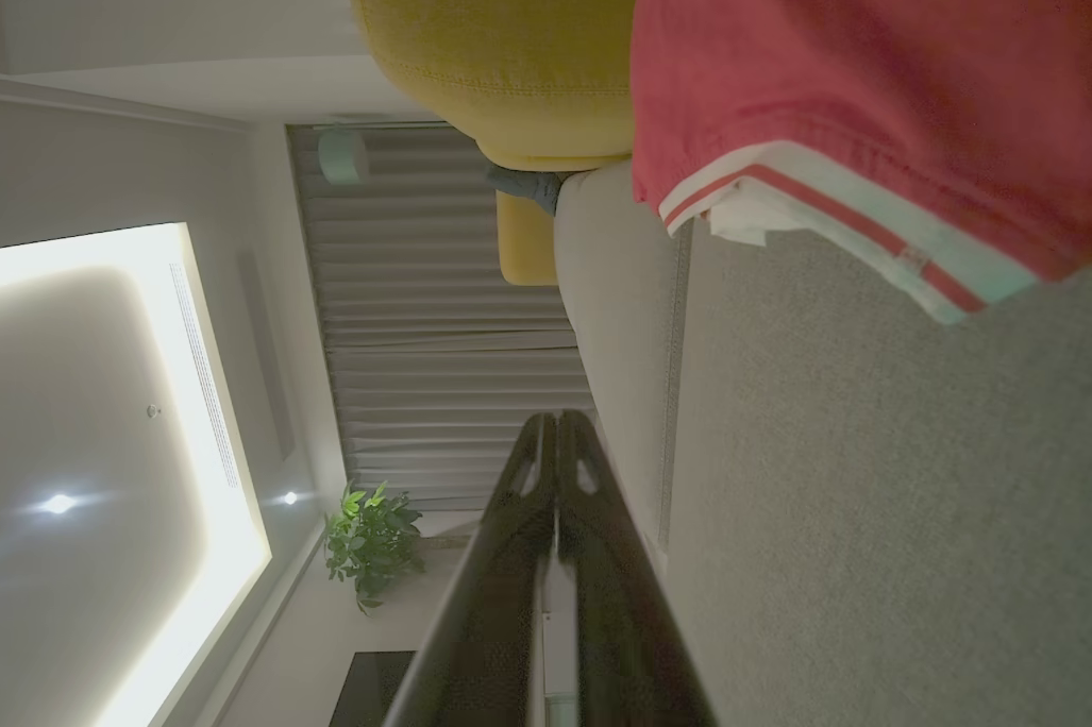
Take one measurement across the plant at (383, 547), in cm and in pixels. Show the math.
Physical span ≈ 57.6 cm
Edges: (328, 551), (416, 545)
Span in pixels = √((416 - 328)² + (551 - 545)²) = 88 px
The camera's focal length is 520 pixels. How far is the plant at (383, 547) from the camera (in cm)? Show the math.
Depth = focal length × physical span / span in pixels = 520 × 57.6 / 88 = 340.4 cm
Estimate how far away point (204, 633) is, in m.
3.02
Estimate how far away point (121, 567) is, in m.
2.46
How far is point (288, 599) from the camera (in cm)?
352.1
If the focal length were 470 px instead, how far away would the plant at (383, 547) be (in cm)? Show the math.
Depth = focal length × physical span / span in pixels = 470 × 57.6 / 88 = 307.6 cm
